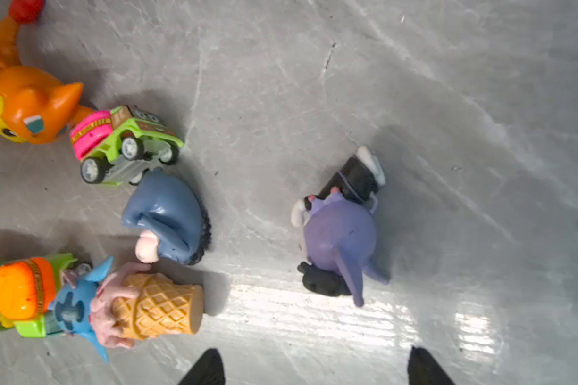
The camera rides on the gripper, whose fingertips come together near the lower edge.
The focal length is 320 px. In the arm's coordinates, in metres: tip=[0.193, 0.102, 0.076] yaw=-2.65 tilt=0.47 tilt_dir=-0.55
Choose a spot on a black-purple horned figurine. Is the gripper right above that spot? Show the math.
Black-purple horned figurine: at (333, 215)
Where the gripper would land: (351, 284)
Offset right in the picture ≈ -0.004 m
Offset up in the picture ≈ 0.037 m
Picture right, in the arm's axes = (cos(yaw), sin(yaw)) = (cos(-2.65), sin(-2.65)) = (-0.882, -0.472)
Picture up, in the arm's axes = (-sin(yaw), cos(yaw)) = (0.472, -0.882)
Move = offset right × picture right + offset up × picture up = -0.004 × (-0.882, -0.472) + 0.037 × (0.472, -0.882) = (0.021, -0.031) m
New position = tip + move = (0.193, 0.102) + (0.021, -0.031) = (0.214, 0.071) m
Length of the move = √(0.021² + (-0.031)²) = 0.037 m
Lined up (within 0.02 m)? 0.037 ≥ 0.02, so no
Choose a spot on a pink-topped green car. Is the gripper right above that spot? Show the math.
Pink-topped green car: at (122, 138)
Where the gripper would land: (351, 284)
Offset right in the picture ≈ -0.112 m
Offset up in the picture ≈ 0.068 m
Picture right, in the arm's axes = (cos(yaw), sin(yaw)) = (cos(-2.65), sin(-2.65)) = (-0.882, -0.472)
Picture up, in the arm's axes = (-sin(yaw), cos(yaw)) = (0.472, -0.882)
Move = offset right × picture right + offset up × picture up = -0.112 × (-0.882, -0.472) + 0.068 × (0.472, -0.882) = (0.131, -0.007) m
New position = tip + move = (0.193, 0.102) + (0.131, -0.007) = (0.324, 0.095) m
Length of the move = √(0.131² + (-0.007)²) = 0.131 m
Lined up (within 0.02 m)? 0.131 ≥ 0.02, so no
